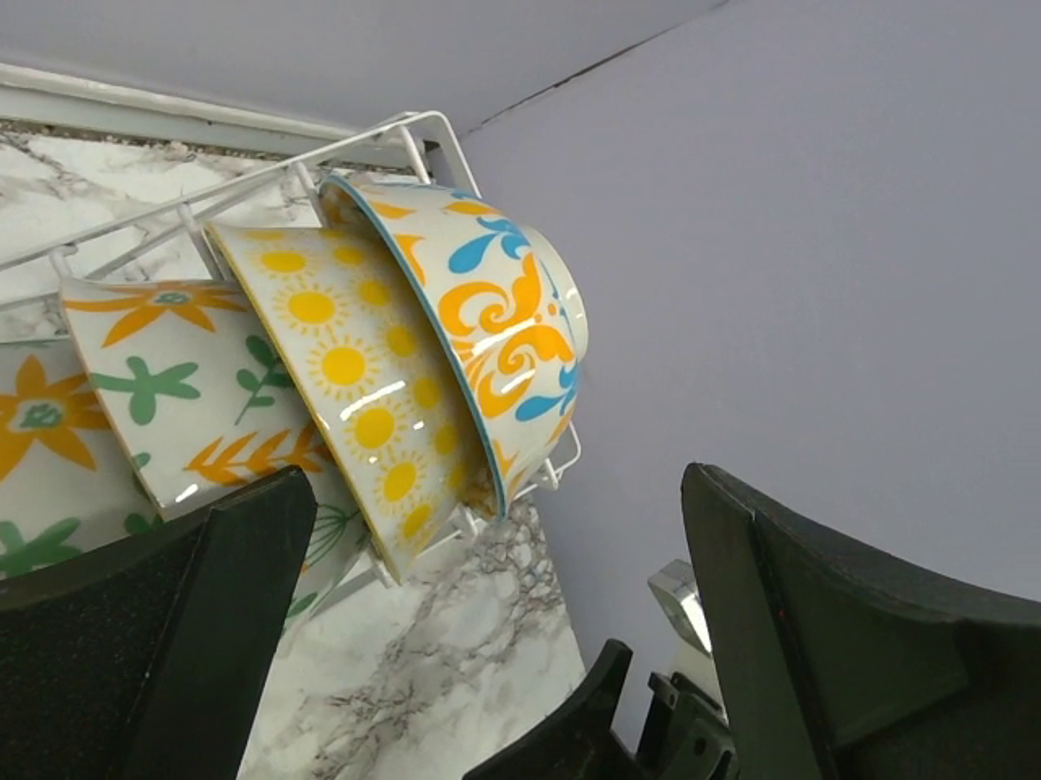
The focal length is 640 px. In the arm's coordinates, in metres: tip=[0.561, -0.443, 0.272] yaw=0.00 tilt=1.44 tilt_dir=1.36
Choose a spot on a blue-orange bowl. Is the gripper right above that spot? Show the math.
Blue-orange bowl: at (496, 324)
Spot straight below the gripper: (407, 496)
Error right in the picture ≈ -0.002 m
Error up in the picture ≈ 0.041 m
Picture right, in the arm's axes = (cos(yaw), sin(yaw)) = (cos(0.00), sin(0.00)) = (1.000, 0.000)
Picture up, in the arm's axes = (-sin(yaw), cos(yaw)) = (0.000, 1.000)
Move = error right × picture right + error up × picture up = -0.002 × (1.000, 0.000) + 0.041 × (0.000, 1.000) = (-0.002, 0.041) m
Goal = tip + move = (0.561, -0.443) + (-0.002, 0.041) = (0.559, -0.402) m
Distance to move = √((-0.002)² + 0.041²) = 0.041 m
Lined up (within 0.02 m)? 0.041 ≥ 0.02, so no
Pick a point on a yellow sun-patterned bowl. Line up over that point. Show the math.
Yellow sun-patterned bowl: at (350, 377)
Spot straight below the gripper: (407, 496)
Error right in the picture ≈ -0.026 m
Error up in the picture ≈ 0.022 m
Picture right, in the arm's axes = (cos(yaw), sin(yaw)) = (cos(0.00), sin(0.00)) = (1.000, 0.000)
Picture up, in the arm's axes = (-sin(yaw), cos(yaw)) = (0.000, 1.000)
Move = error right × picture right + error up × picture up = -0.026 × (1.000, 0.000) + 0.022 × (0.000, 1.000) = (-0.026, 0.022) m
Goal = tip + move = (0.561, -0.443) + (-0.026, 0.022) = (0.535, -0.421) m
Distance to move = √((-0.026)² + 0.022²) = 0.034 m
Already lined up (within 0.02 m)? 0.034 ≥ 0.02, so no
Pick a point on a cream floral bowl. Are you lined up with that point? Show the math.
Cream floral bowl: at (171, 384)
Spot straight below the gripper: (407, 496)
Error right in the picture ≈ -0.053 m
Error up in the picture ≈ 0.016 m
Picture right, in the arm's axes = (cos(yaw), sin(yaw)) = (cos(0.00), sin(0.00)) = (1.000, 0.000)
Picture up, in the arm's axes = (-sin(yaw), cos(yaw)) = (0.000, 1.000)
Move = error right × picture right + error up × picture up = -0.053 × (1.000, 0.000) + 0.016 × (0.000, 1.000) = (-0.053, 0.016) m
Goal = tip + move = (0.561, -0.443) + (-0.053, 0.016) = (0.508, -0.427) m
Distance to move = √((-0.053)² + 0.016²) = 0.055 m
Lined up (within 0.02 m)? 0.055 ≥ 0.02, so no
